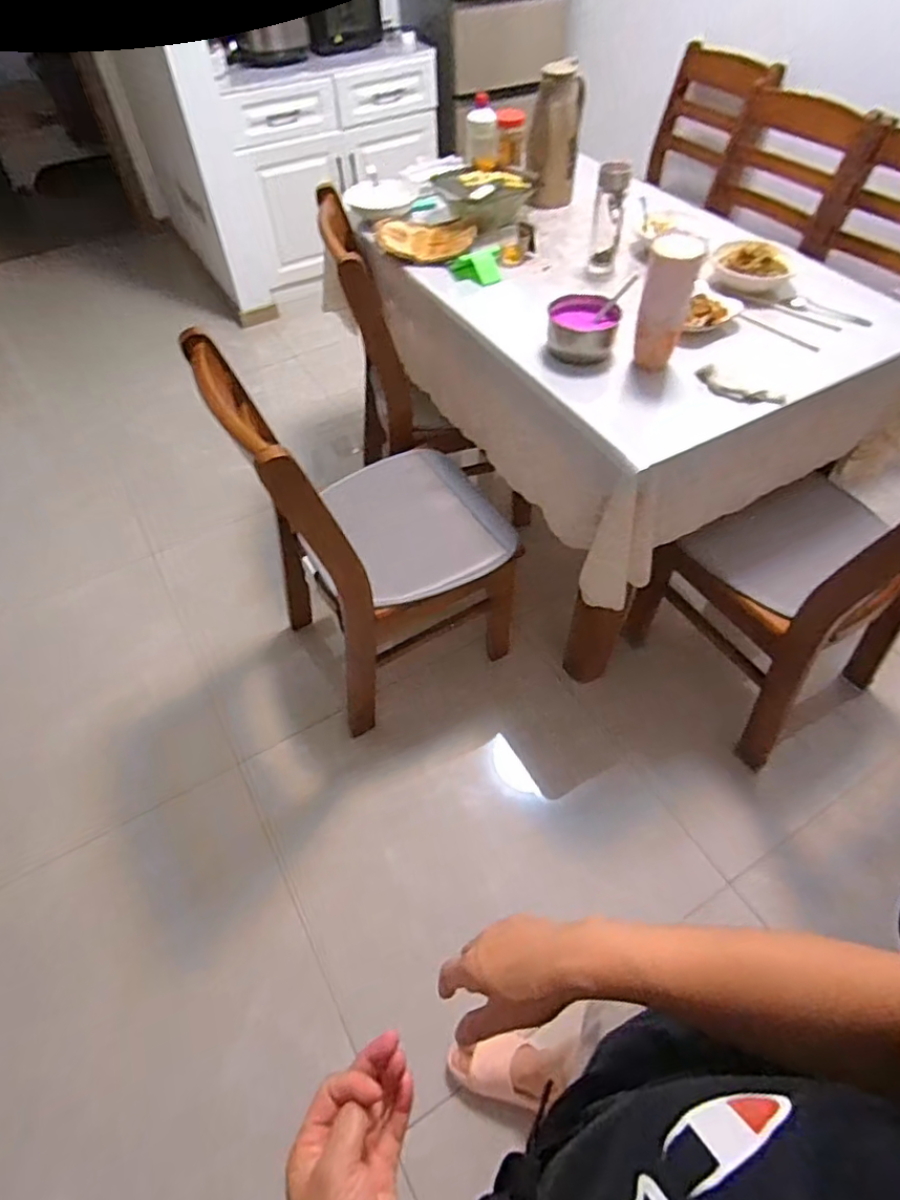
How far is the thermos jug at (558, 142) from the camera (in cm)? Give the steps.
Edges: (564, 58), (544, 209)
Actual span ≈ 37.2 cm
Apparent span = √((564 − 544)² + (209 − 58)²) = 152 px
Focal length ≈ 620 px
Distance = focal length × actual span / apparent span = 620 × 37.2 / 152 = 151.7 cm
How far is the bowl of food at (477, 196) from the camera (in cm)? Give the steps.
Edges: (432, 185), (532, 192)
Actual span ≈ 24.7 cm
Apparent span = √((532 − 432)² + (192 − 185)²) = 100 px
Distance = focal length × actual span / apparent span = 620 × 24.7 / 100 = 153.1 cm
